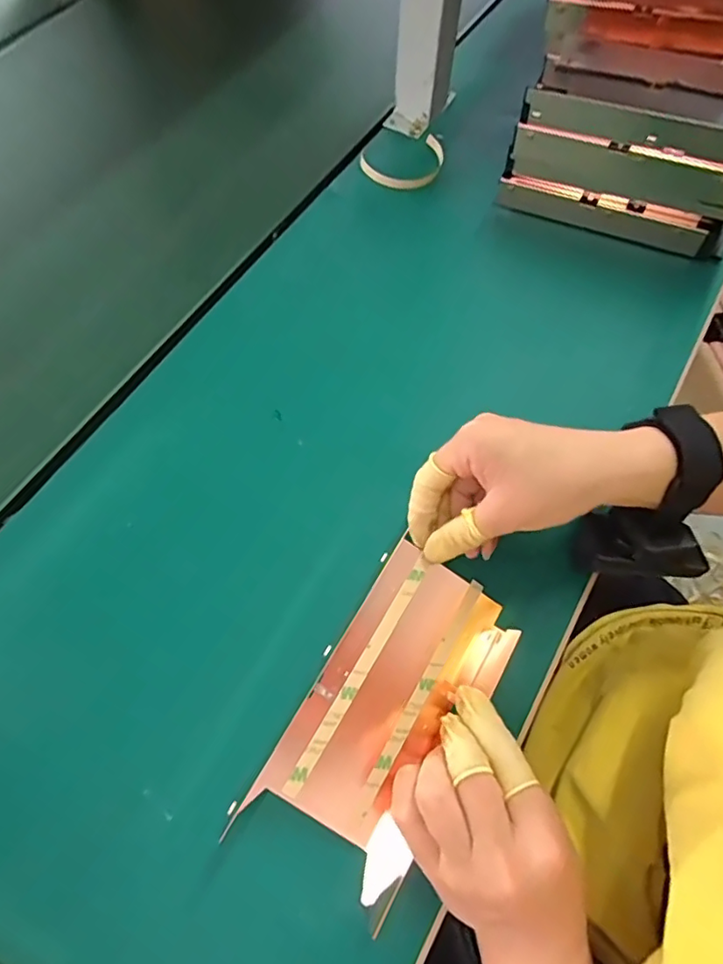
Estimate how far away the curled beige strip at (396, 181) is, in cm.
49.9
